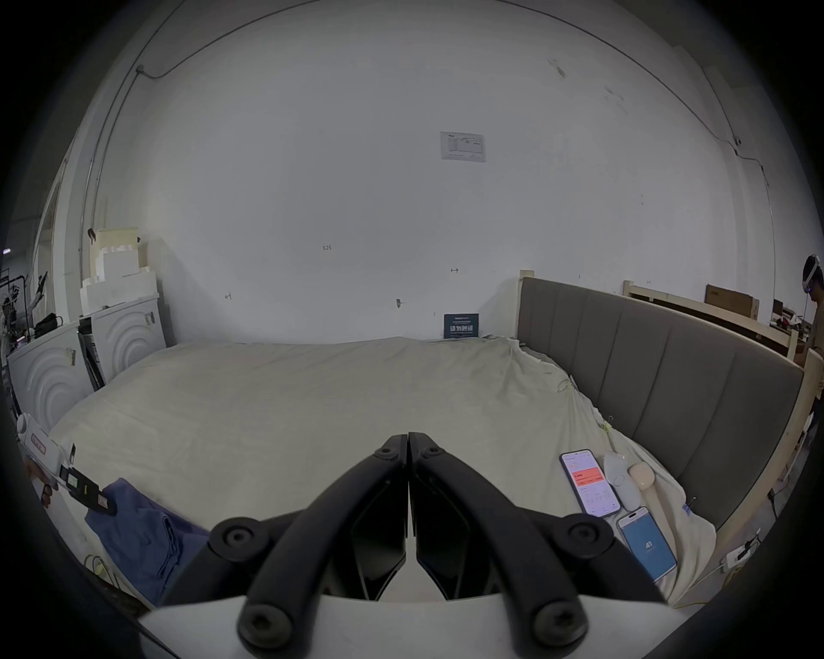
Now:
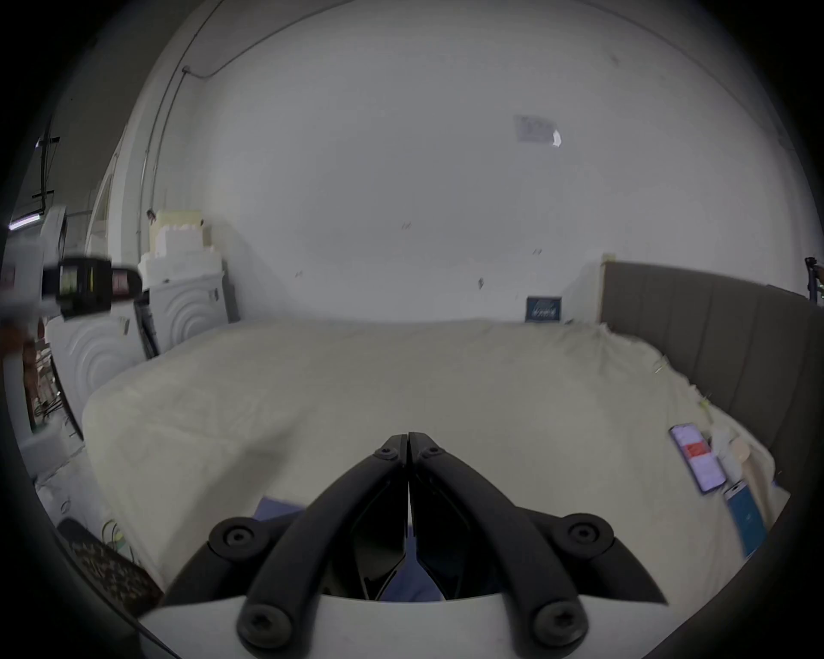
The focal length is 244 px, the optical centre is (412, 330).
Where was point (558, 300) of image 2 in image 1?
[475, 317]
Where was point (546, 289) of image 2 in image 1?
[463, 307]
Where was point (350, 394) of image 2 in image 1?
[266, 425]
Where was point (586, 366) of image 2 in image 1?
[488, 389]
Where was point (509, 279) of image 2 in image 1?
[426, 298]
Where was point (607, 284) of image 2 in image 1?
[524, 300]
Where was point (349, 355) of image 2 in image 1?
[270, 384]
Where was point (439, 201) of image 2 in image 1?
[358, 224]
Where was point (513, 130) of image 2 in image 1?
[437, 150]
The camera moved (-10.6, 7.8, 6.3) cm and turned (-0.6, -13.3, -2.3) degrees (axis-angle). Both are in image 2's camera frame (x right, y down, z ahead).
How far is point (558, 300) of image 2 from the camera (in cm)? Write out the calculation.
In image 1: (475, 317)
Lens distortion: too large to triangulate
Depth by eye ~ 102.6 cm
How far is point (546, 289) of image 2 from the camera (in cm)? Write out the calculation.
In image 1: (463, 307)
Lens distortion: too large to triangulate
Depth by eye ~ 102.6 cm
